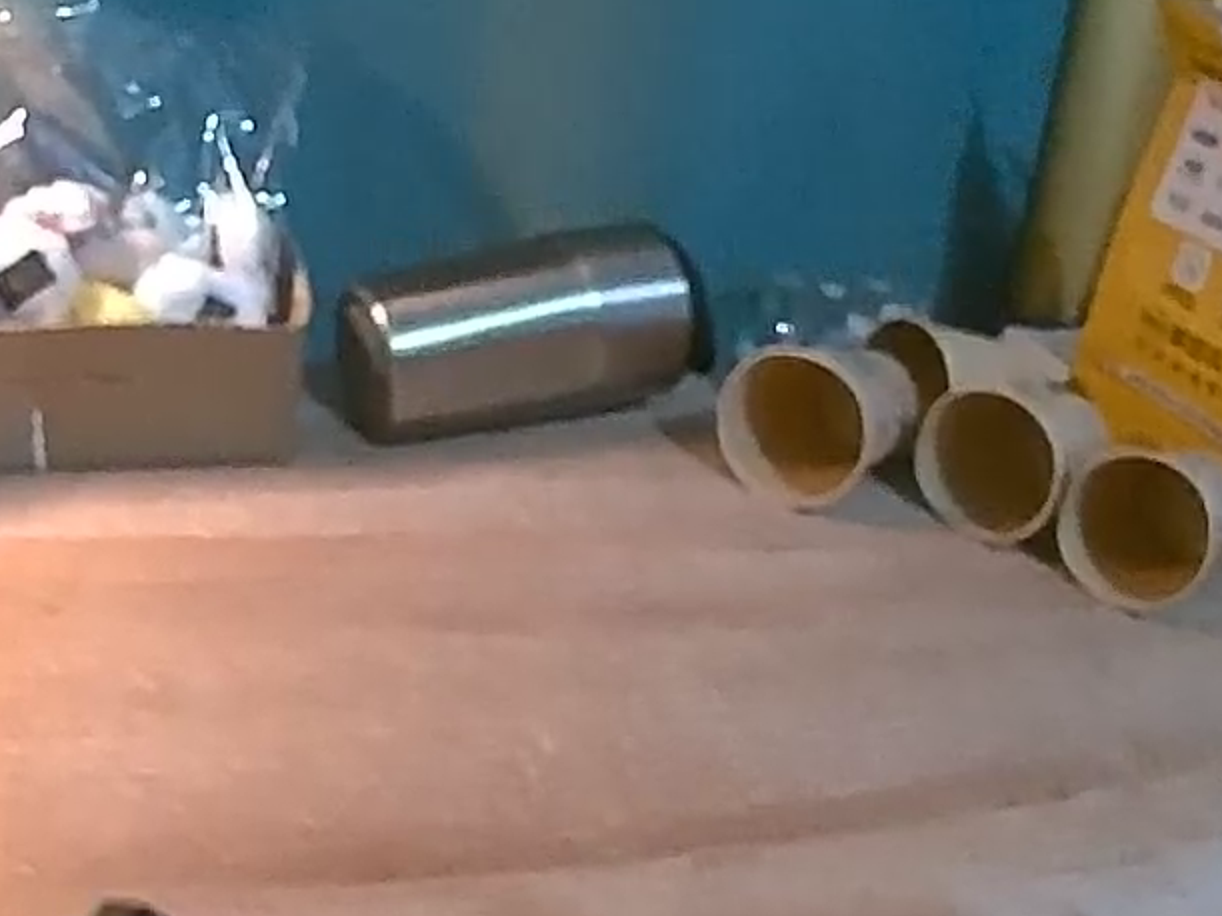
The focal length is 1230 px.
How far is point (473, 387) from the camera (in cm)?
52.1
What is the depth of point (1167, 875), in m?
0.372
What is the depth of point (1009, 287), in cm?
74.1
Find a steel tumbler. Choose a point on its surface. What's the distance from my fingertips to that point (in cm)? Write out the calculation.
Where the fingertips would meet: at (687, 903), depth ≈ 13.1 cm
Steel tumbler: at (523, 329), depth ≈ 52.4 cm
Ahead = object depth - fingertip depth = 52.4 - 13.1 = 39.3 cm
Right of the fingertips ≈ -7.2 cm
Down from the fingertips ≈ -14.6 cm
Total distance = √(ahead² + right² + down²) = √(39.3² + (-7.2)² + (-14.6)²) = 42.5 cm
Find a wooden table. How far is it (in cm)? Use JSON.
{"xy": [495, 805], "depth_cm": 35.0}
